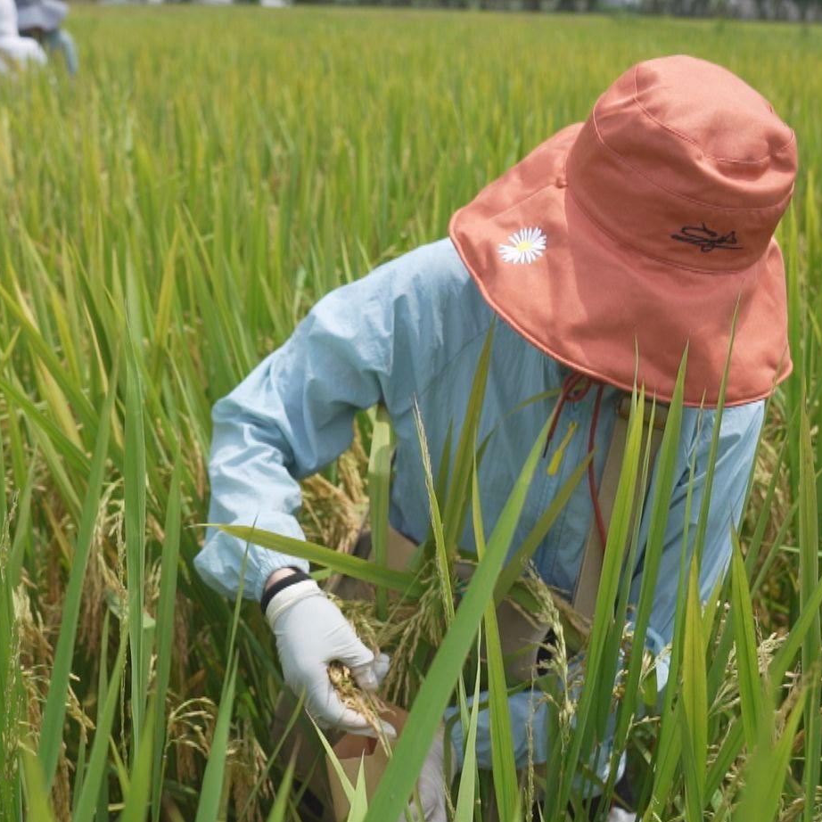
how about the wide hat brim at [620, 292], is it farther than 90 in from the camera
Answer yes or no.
No.
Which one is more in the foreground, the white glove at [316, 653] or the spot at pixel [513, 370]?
The white glove at [316, 653].
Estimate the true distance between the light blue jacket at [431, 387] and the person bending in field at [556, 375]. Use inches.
Approx. 5.6 in.
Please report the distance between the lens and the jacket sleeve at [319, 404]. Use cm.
Approx. 138.5 cm.
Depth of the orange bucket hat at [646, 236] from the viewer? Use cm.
Approx. 121.8 cm.
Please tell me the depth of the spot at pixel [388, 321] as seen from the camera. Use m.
Approx. 1.372 m.
